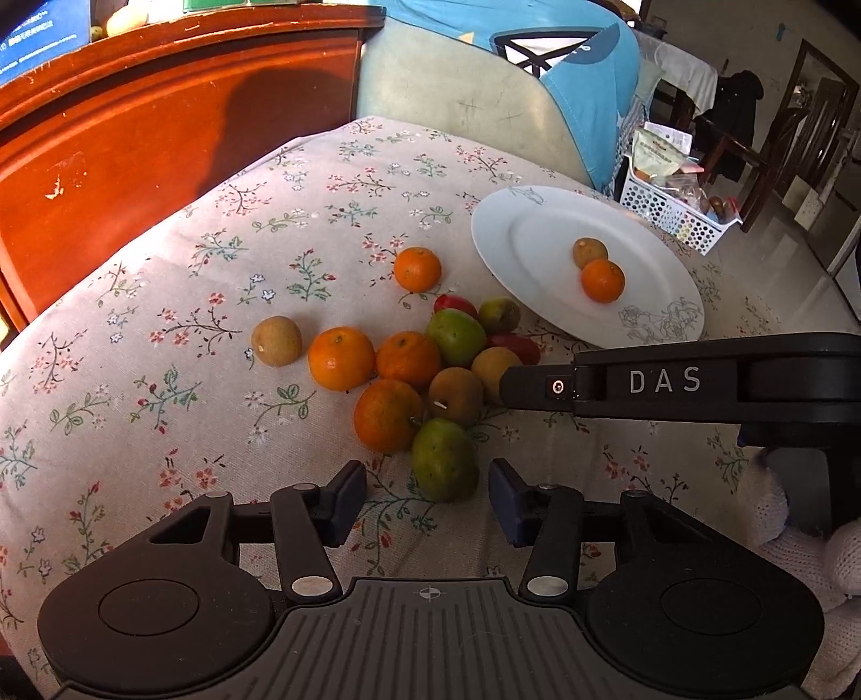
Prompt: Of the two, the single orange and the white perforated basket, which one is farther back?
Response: the white perforated basket

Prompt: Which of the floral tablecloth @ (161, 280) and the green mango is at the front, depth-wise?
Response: the green mango

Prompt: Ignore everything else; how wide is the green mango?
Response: roughly 27 mm

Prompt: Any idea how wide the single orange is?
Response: roughly 30 mm

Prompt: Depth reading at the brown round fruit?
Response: roughly 182 mm

